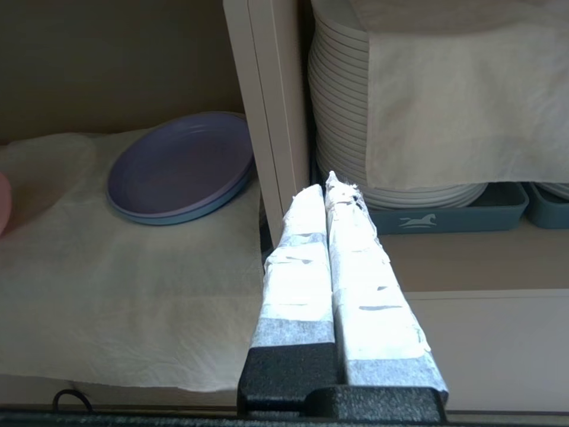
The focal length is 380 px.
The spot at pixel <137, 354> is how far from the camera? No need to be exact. Around 19 inches.
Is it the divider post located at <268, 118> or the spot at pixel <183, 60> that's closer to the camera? The divider post located at <268, 118>.
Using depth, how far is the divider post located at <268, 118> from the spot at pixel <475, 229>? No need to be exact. Around 11 inches.
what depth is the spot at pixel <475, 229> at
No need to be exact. Around 17 inches.
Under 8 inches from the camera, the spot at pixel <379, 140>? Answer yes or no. No.
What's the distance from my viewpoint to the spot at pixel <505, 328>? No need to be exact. Around 16 inches.
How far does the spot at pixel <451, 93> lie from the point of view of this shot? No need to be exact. Around 13 inches.
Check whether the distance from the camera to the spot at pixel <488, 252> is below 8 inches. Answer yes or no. No.
